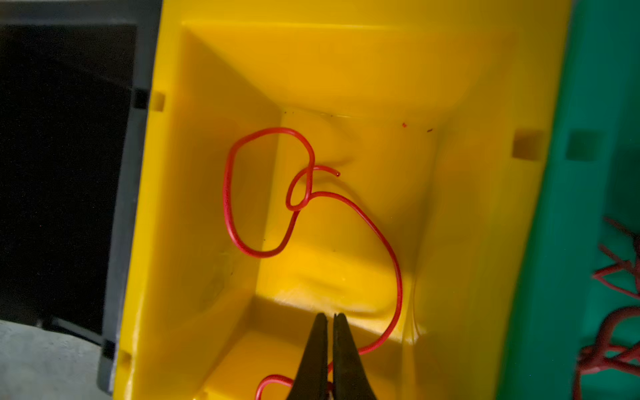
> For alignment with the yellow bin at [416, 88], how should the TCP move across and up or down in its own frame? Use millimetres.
You'd move 35 millimetres to the right and 84 millimetres up.
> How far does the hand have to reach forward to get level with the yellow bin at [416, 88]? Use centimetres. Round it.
That'd be 3 centimetres.
